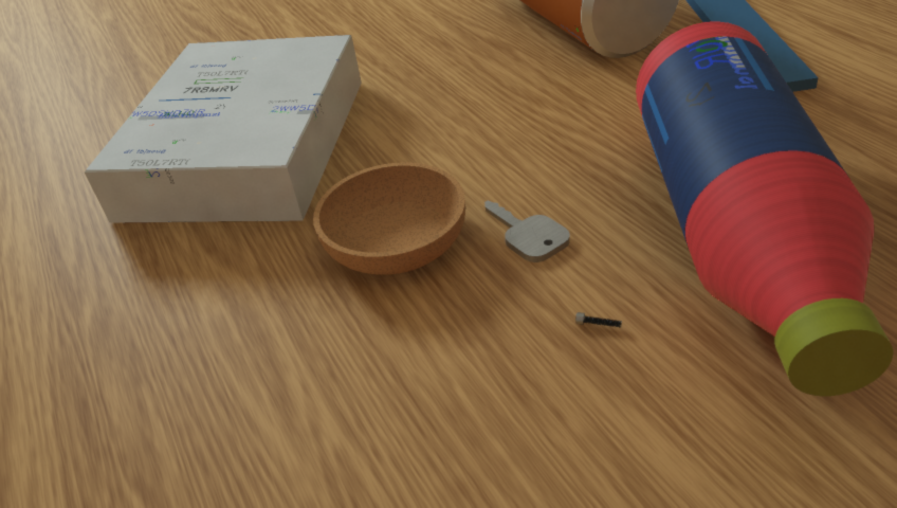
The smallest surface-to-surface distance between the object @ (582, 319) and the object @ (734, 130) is 32 mm.
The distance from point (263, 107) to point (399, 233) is 105 mm.
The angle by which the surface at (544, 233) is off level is 0 deg.
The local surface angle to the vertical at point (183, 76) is 90 deg.
